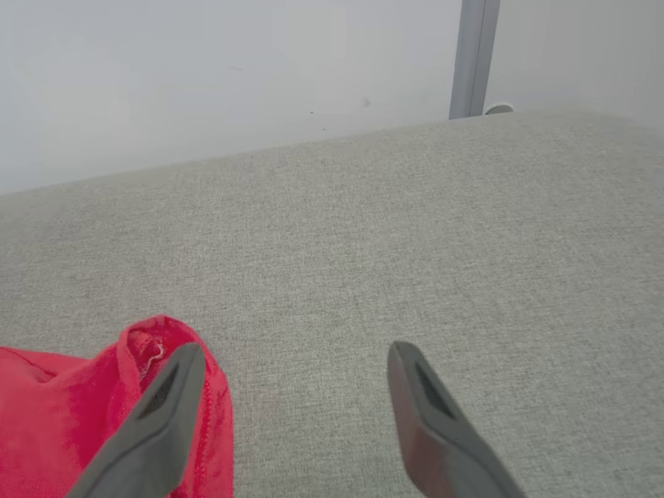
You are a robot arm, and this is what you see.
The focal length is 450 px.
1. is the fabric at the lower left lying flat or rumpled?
it's rumpled, with a raised fold near the gripper.
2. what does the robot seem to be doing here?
handling or folding some cloth
3. How far does the camera sit from the surface at (83,398)? Answer in a sentence.
I'd say 19 cm.
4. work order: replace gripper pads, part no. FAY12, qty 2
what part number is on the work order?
FAY12
5. How far back from the lens is the vertical metal post at (476,31)? Tell me briefly.
Looks like 56 cm.
6. Estimate the distance between the camera and the spot at (67,60). Tell me briefly.
Approximately 46 cm.
7. Ranking the surface at (377,409) and the surface at (177,171) by distance from the camera, which comes out farther? Answer in a sentence.
It's the surface at (177,171).
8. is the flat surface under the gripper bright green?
no, the surface is a speckled grey.
